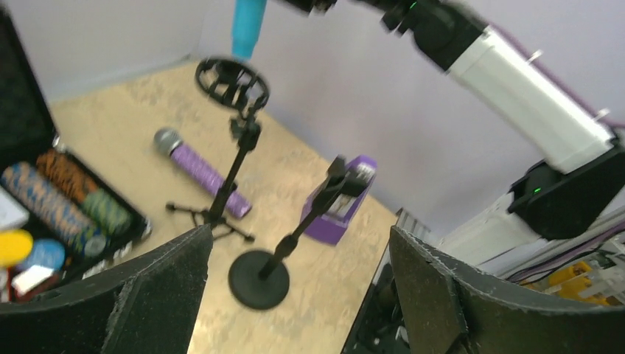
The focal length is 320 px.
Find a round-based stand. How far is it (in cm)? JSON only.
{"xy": [261, 294], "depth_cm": 53.1}
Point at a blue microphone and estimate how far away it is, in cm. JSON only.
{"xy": [248, 22], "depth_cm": 34.1}
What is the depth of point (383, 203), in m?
0.864
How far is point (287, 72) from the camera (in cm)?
81.7
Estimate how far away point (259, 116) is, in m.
0.852
